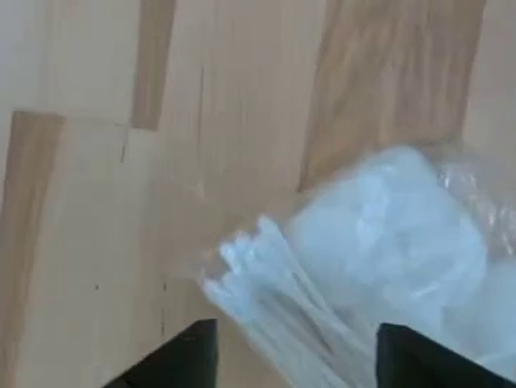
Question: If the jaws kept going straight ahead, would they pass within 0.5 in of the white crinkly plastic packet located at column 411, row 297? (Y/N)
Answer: N

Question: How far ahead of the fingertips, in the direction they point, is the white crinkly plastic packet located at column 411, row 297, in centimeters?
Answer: Approximately 1.8 cm.

